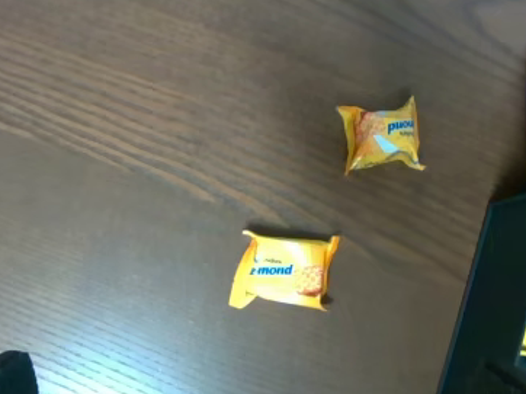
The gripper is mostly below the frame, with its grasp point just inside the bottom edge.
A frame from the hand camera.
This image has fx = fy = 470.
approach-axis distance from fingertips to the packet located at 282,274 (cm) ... 23.5
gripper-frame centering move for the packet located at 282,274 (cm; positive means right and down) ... 2.6, 13.1
